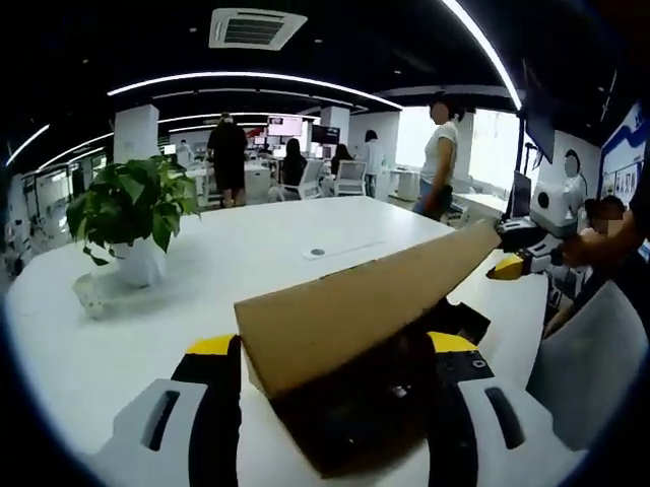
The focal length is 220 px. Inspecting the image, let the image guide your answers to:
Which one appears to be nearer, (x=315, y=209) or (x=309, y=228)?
(x=309, y=228)

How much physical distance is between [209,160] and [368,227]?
257.6 centimetres

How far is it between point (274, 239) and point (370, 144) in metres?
3.453

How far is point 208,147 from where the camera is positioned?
2283 mm

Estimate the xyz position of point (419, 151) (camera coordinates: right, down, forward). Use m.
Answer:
(2.316, -2.359, 4.964)

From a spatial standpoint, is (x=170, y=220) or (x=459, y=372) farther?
(x=170, y=220)

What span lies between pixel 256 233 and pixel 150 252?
37.8cm

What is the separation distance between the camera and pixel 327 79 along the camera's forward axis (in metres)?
3.968

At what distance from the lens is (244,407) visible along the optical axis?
0.194m

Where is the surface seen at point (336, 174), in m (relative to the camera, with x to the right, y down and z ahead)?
(0.073, -1.020, 3.144)

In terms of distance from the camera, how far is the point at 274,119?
2.978 metres

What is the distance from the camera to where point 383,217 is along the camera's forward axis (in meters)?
0.958

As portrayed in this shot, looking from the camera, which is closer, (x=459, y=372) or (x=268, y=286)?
(x=459, y=372)

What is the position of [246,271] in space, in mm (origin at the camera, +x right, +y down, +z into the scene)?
(-208, 73, 490)

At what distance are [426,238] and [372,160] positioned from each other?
10.618 ft

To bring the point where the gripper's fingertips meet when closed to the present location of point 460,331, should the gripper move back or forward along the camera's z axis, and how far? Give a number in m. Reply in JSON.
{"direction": "forward", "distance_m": 0.140}

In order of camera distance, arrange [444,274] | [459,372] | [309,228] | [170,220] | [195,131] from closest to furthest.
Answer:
[459,372], [444,274], [170,220], [309,228], [195,131]

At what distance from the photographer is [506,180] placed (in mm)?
3339

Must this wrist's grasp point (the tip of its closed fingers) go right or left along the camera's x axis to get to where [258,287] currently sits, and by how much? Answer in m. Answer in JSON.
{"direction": "left", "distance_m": 0.155}

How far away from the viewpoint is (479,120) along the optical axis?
11.480 ft

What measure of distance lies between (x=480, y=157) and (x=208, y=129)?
7.488 meters

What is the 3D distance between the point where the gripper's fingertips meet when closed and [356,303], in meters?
0.026

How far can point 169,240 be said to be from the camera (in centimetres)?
32.2

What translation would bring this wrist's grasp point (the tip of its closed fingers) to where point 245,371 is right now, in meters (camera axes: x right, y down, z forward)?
(-0.121, 0.135, 0.122)

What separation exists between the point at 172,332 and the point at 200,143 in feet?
22.499

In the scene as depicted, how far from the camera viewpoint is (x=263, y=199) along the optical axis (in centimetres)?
312.7

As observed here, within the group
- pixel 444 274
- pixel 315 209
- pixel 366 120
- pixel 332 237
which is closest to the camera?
pixel 444 274
